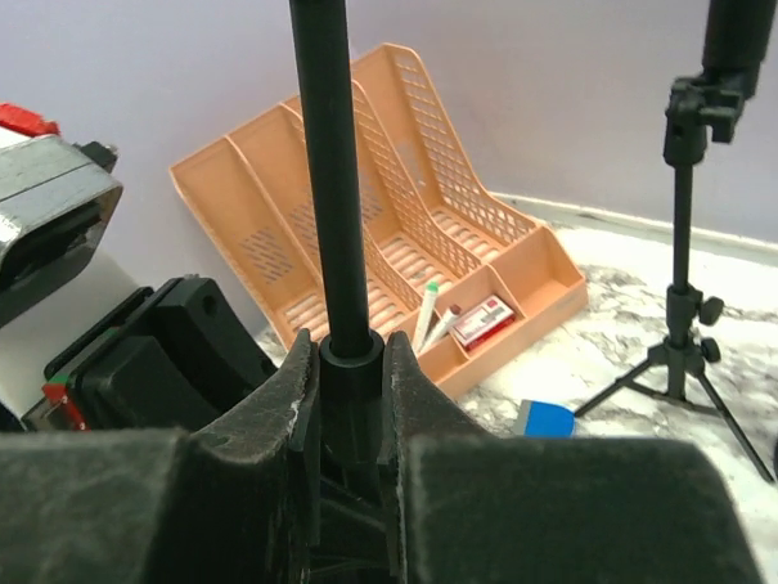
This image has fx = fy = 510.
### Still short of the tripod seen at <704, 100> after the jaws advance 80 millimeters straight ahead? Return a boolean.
true

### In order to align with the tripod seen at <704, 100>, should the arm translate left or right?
right

